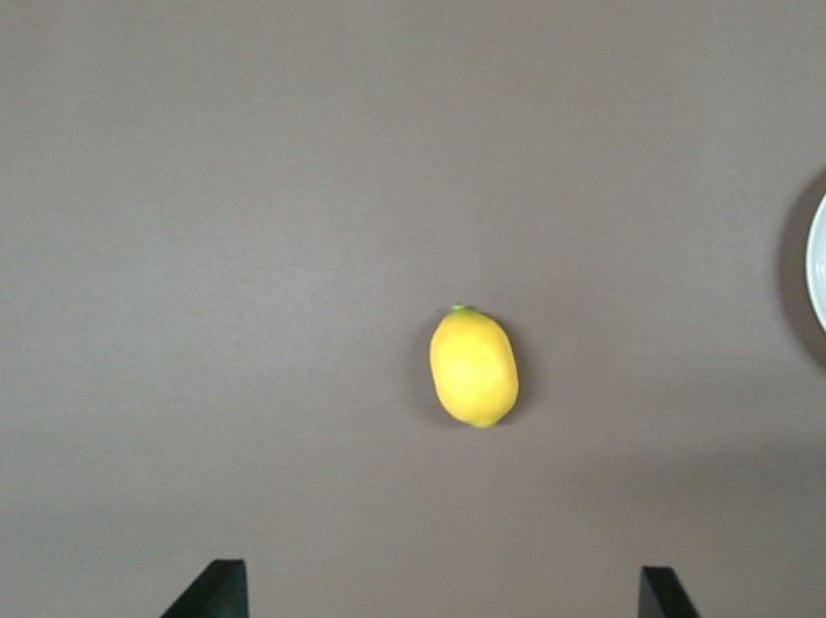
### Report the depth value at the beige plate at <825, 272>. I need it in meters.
0.509 m.

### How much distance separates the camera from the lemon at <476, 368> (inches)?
18.4 in.

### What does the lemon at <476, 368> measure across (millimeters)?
62 mm.

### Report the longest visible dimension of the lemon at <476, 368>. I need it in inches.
3.7 in.

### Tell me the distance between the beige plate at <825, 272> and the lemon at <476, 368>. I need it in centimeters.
28.0 cm.

